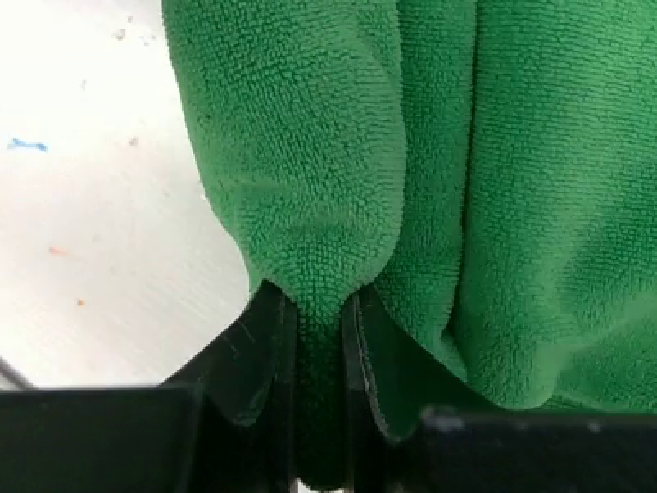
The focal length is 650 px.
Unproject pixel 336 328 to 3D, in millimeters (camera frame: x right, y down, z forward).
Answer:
(1, 15, 117)

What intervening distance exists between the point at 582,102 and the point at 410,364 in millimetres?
76

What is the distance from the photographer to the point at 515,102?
0.136m

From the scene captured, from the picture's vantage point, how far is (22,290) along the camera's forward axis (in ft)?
0.760

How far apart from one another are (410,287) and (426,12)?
0.059 m

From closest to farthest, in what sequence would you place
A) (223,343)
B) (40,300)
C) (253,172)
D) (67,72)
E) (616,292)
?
(223,343) < (253,172) < (616,292) < (67,72) < (40,300)

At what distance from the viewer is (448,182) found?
0.142m

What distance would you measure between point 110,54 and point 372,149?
0.111m

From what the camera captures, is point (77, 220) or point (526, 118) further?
point (77, 220)

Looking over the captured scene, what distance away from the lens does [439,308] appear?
0.484ft

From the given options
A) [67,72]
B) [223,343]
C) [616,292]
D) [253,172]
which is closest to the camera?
[223,343]

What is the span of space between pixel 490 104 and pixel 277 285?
0.061m

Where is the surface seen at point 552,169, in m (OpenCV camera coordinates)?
(0.048, -0.016, 0.136)

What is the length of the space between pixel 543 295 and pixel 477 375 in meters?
0.025

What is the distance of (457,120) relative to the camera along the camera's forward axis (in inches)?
5.48

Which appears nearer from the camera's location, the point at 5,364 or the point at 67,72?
the point at 67,72

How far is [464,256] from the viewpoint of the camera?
0.149 meters

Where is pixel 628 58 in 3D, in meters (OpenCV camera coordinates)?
(0.063, -0.039, 0.131)

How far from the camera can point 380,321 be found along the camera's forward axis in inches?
4.21

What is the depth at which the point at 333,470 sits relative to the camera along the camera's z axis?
113 millimetres

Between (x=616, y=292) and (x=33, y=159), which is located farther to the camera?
(x=33, y=159)

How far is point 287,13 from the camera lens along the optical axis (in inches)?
4.47

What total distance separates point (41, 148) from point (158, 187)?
46 mm
